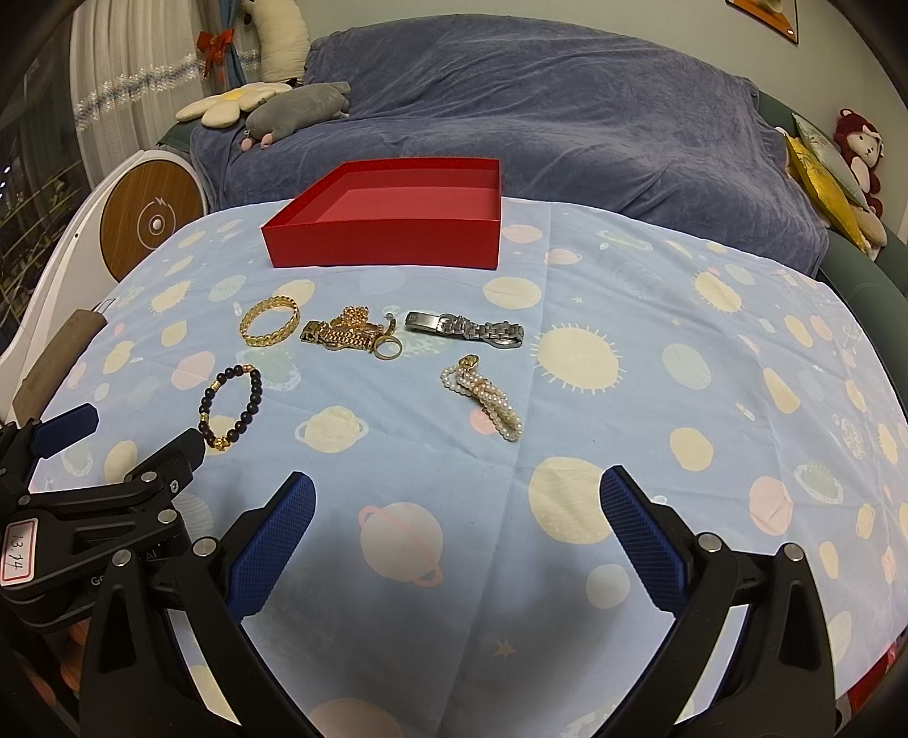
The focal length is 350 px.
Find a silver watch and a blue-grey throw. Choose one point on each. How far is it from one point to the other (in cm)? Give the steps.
Silver watch: pixel (466, 328), depth ≈ 25.2 cm
Blue-grey throw: pixel (539, 108), depth ≈ 92.3 cm
Gap across the image ≈ 90.1 cm
Depth gap = 92.3 - 25.2 = 67.1 cm
Distance = sqrt(gap across the image^2 + depth gap^2) = sqrt(90.1^2 + 67.1^2) = 112.3 cm
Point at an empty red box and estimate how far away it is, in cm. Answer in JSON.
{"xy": [386, 242], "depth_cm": 30.2}
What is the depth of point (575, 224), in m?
0.378
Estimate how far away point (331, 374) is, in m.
0.232
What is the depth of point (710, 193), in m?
0.667
